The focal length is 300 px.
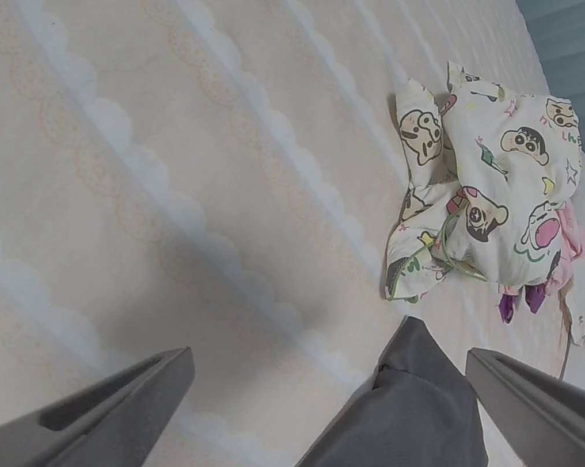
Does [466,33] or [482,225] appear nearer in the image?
[482,225]

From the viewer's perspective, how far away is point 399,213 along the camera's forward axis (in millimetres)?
234

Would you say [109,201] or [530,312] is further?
[530,312]

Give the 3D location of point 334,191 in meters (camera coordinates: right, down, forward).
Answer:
(0.028, -0.028, 0.197)

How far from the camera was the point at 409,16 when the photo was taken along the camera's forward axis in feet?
0.84

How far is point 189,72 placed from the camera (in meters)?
0.14

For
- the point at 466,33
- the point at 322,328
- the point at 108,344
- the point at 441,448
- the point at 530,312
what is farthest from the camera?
the point at 530,312

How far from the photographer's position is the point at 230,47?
15.4 cm

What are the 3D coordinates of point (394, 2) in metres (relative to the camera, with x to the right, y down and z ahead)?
(0.100, -0.237, 0.242)

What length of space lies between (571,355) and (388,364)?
98.9cm

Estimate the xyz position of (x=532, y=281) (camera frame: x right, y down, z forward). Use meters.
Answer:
(0.208, 0.046, 0.211)

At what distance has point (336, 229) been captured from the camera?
198 millimetres

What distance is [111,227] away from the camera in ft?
0.41

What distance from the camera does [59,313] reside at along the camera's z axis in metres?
0.11

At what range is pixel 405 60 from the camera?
246mm

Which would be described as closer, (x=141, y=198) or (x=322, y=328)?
(x=141, y=198)

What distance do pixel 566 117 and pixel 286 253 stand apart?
328mm

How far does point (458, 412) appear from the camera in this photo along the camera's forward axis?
0.24 m

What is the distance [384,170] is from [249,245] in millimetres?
127

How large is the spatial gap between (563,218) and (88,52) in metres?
0.49

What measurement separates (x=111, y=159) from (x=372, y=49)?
21.8 centimetres

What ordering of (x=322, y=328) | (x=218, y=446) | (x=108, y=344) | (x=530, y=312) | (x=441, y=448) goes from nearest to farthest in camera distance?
(x=108, y=344)
(x=218, y=446)
(x=322, y=328)
(x=441, y=448)
(x=530, y=312)

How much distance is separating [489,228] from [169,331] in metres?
0.22
